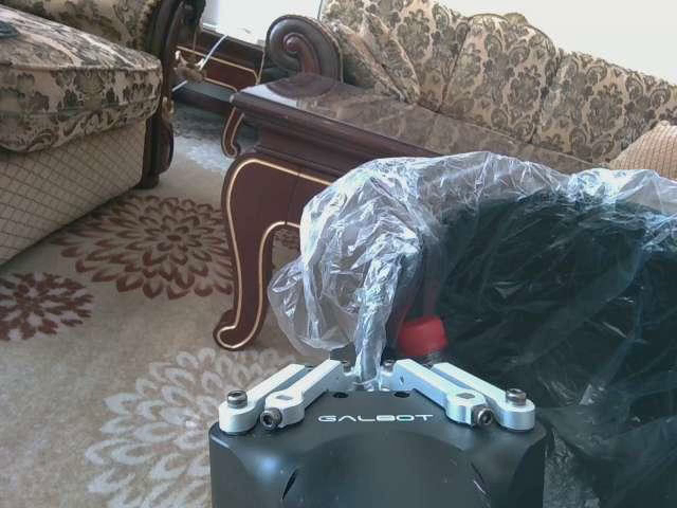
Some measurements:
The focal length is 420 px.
- what is distance of the surface at x=91, y=72 to the camera
Answer in metres.
- 0.797 m
- how far away is the surface at x=175, y=41 from the camera in this shot
Answer in metres.
- 1.185 m
- Give the 3D distance separating the surface at x=113, y=465 and the surface at x=91, y=72. Answer in metres.
- 0.706 m
